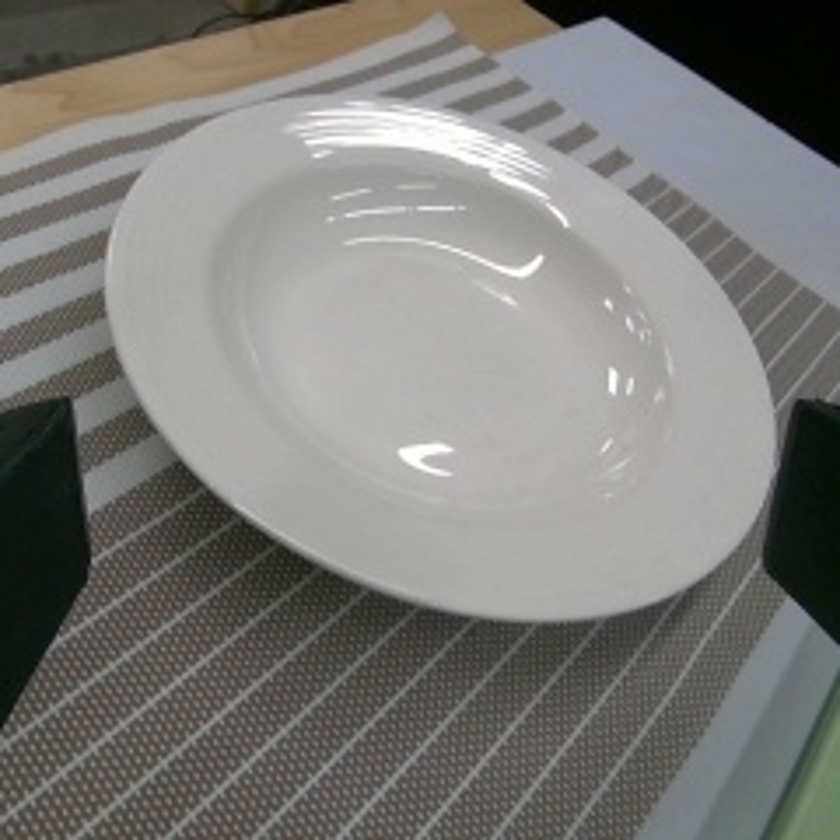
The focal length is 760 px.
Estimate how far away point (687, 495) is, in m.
0.217
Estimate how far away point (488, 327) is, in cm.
27.5
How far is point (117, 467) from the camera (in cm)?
21.4
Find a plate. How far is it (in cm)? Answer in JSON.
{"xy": [446, 330], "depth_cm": 27.0}
